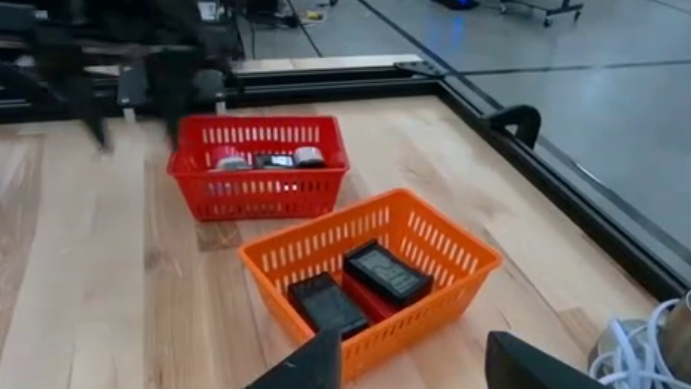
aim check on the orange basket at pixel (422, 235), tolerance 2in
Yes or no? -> no
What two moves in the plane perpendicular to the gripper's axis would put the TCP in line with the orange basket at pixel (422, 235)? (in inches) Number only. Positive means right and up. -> [1.3, -2.3]
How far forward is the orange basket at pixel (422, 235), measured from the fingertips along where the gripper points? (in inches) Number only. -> 11.2
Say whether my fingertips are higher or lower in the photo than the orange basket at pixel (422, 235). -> lower
